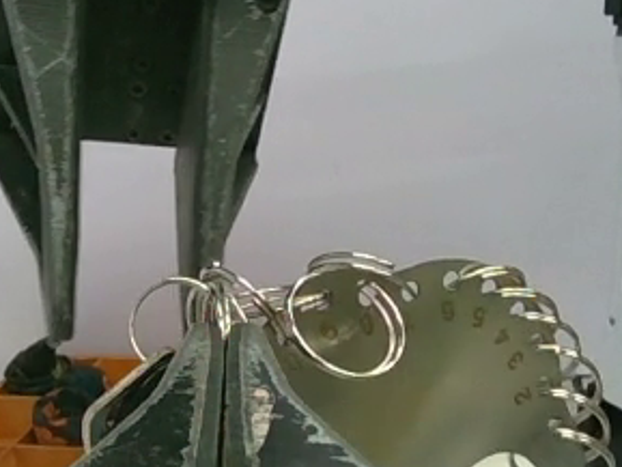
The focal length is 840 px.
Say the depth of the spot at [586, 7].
~69.9 cm

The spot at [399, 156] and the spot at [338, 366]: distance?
~60.7 cm

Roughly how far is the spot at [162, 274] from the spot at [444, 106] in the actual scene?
~31.4 cm

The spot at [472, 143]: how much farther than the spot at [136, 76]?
~52.2 cm

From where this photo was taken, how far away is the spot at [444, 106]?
~73.8 cm

